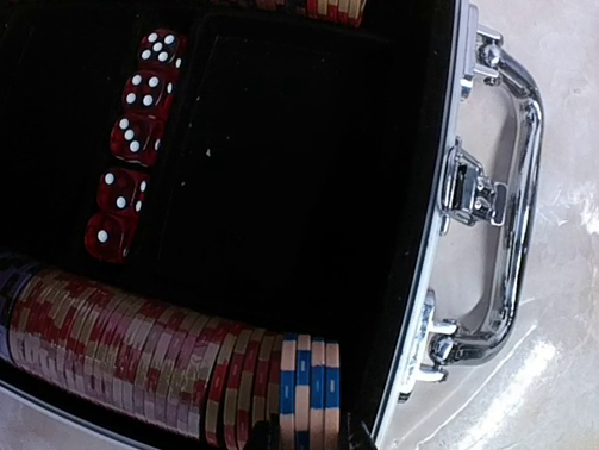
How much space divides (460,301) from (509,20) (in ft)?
0.38

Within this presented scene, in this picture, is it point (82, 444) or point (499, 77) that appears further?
point (82, 444)

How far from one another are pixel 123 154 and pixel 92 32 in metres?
0.06

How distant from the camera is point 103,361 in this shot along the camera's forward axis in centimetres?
10.5

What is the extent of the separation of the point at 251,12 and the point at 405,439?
164mm

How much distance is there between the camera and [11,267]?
0.389ft

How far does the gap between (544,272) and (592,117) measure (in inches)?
2.72

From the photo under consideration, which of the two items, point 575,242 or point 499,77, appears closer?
point 499,77

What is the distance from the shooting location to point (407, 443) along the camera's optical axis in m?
0.14

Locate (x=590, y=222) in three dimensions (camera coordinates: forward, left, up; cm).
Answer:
(13.9, -11.5, 0.1)

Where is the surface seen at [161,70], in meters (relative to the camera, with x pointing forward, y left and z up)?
(0.132, 0.047, 0.053)

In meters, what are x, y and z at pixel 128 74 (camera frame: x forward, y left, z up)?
(0.135, 0.061, 0.054)

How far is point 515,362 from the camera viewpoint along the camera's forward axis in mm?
139

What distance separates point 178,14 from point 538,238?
0.513ft

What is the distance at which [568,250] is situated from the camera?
140 mm

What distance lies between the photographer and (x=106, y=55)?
0.14 meters

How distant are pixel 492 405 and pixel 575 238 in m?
0.07

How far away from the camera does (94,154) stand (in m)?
0.14

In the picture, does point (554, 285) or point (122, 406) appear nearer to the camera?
point (122, 406)

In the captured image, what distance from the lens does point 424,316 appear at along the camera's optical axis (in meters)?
0.11

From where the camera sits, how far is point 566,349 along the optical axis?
0.14m
